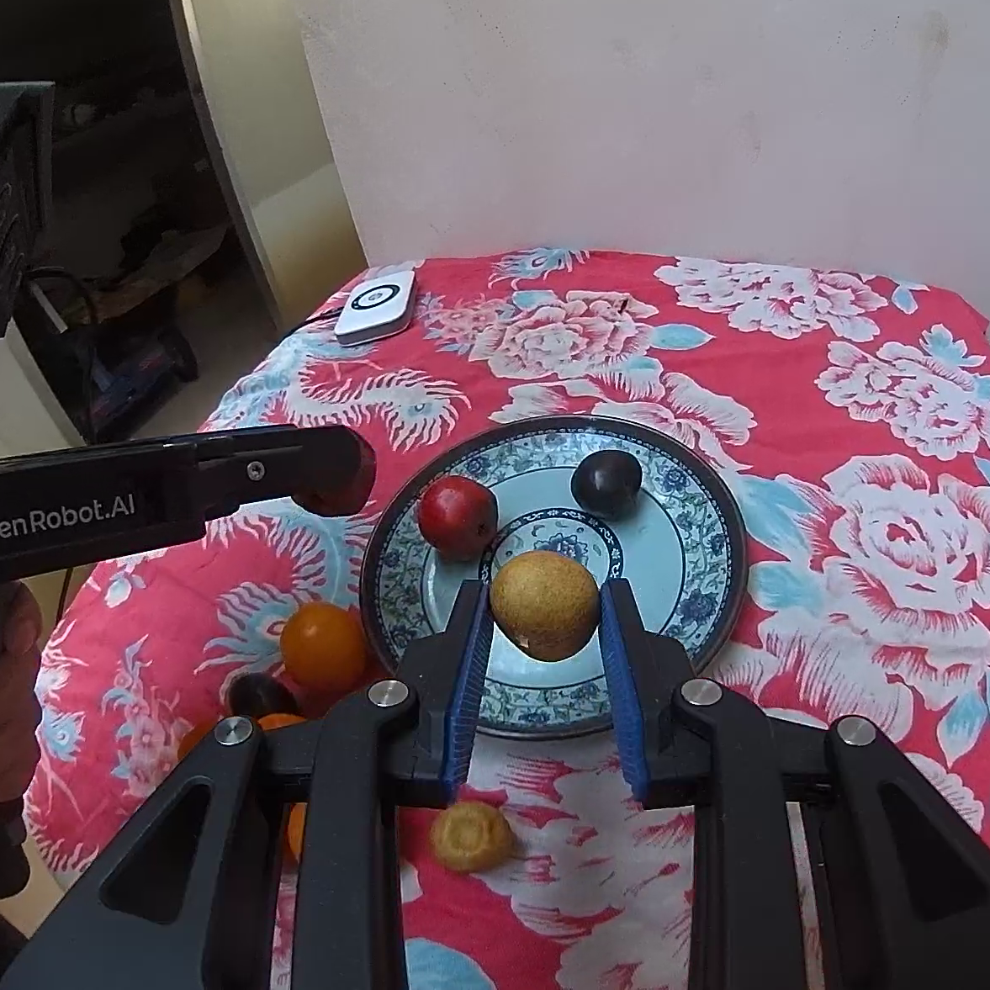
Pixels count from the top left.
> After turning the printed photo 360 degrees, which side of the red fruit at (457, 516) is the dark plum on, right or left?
right
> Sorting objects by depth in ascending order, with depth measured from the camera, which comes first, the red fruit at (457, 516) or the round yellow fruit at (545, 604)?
the round yellow fruit
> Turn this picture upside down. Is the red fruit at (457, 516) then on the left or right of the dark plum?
right
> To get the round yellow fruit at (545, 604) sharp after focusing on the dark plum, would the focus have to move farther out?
no
